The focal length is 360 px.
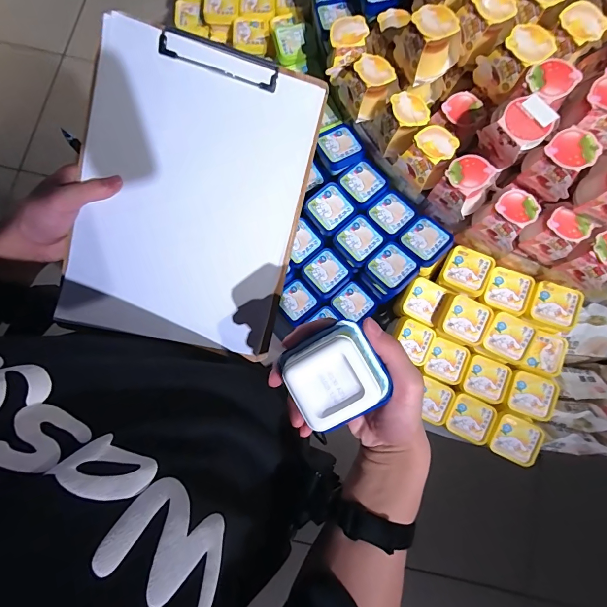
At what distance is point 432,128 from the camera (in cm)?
52.3

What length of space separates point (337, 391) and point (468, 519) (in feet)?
6.07

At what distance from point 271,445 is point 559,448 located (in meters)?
0.58

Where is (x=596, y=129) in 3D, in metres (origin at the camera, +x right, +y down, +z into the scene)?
(0.376, -0.223, 0.461)

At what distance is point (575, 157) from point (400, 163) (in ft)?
0.71

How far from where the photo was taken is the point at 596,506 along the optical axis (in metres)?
1.66

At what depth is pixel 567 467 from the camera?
178.8 cm

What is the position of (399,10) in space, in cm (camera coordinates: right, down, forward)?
(14.6, -44.3, 54.4)

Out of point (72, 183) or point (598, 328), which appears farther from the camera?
point (598, 328)

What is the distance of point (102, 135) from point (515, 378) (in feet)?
2.24

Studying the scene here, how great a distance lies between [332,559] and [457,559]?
1602mm

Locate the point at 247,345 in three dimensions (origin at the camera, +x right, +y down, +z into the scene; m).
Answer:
(-0.064, 0.047, 0.410)

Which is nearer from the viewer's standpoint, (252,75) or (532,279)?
(252,75)

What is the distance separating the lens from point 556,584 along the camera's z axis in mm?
1411

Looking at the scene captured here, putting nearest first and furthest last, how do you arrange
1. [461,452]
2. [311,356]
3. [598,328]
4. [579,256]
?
1. [311,356]
2. [579,256]
3. [598,328]
4. [461,452]

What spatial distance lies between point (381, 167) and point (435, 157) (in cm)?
12.5

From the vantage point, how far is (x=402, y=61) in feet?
1.71

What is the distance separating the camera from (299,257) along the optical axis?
65.5 centimetres

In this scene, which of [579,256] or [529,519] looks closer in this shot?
[579,256]

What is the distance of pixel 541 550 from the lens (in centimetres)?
152.6

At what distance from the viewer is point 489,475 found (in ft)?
6.05

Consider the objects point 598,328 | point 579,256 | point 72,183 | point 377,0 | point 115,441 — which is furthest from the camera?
point 598,328

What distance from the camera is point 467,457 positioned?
6.337 ft
